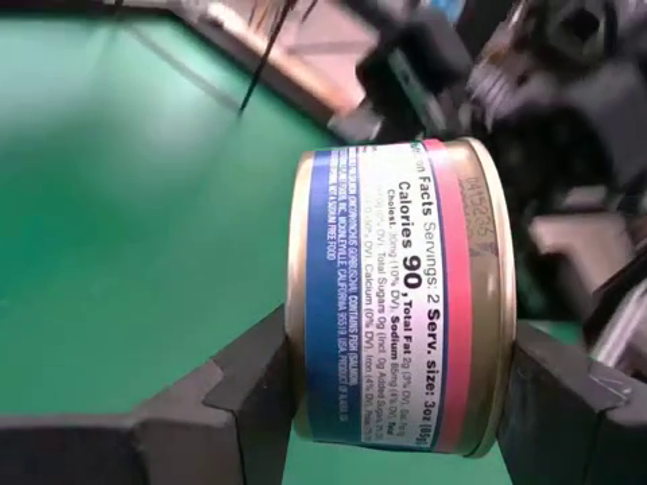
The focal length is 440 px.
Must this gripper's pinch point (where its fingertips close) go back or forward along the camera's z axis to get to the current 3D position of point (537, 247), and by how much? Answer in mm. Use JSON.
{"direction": "forward", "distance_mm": 124}

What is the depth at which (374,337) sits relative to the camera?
0.084m

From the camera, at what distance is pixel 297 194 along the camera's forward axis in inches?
3.72

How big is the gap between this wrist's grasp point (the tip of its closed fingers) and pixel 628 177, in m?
0.143

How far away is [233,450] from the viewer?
63mm

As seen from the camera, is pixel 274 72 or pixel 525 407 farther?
pixel 274 72

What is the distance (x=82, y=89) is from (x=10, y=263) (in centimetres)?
22.5

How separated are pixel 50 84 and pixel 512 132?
0.398 meters

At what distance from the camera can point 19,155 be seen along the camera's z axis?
32.8 centimetres

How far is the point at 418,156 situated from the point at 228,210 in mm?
316

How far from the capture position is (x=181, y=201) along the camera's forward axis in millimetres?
374

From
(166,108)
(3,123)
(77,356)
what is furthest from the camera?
(166,108)

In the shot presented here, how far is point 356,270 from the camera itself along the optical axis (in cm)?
8.5

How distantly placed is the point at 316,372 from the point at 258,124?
0.483 metres

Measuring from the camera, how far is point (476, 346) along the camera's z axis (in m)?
0.082

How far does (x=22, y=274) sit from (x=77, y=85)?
9.28 inches

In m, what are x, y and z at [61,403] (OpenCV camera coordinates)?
(-0.130, 0.080, 0.223)

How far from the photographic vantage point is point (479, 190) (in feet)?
0.290

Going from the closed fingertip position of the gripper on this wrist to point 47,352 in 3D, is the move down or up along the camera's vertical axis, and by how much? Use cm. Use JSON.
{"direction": "down", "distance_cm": 3.8}

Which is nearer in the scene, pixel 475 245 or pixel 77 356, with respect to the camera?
pixel 475 245

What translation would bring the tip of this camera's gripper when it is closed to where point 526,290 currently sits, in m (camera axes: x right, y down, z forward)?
(0.100, 0.007, 0.136)

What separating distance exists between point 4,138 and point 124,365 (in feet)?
0.681

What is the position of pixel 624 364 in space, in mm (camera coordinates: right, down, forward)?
(416, 168, 572)

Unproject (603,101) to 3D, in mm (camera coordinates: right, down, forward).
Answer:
(119, -60, 178)

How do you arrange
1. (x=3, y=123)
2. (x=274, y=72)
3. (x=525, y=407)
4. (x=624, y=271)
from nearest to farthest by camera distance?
(x=525, y=407), (x=3, y=123), (x=624, y=271), (x=274, y=72)

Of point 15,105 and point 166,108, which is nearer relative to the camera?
point 15,105

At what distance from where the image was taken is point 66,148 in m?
0.355
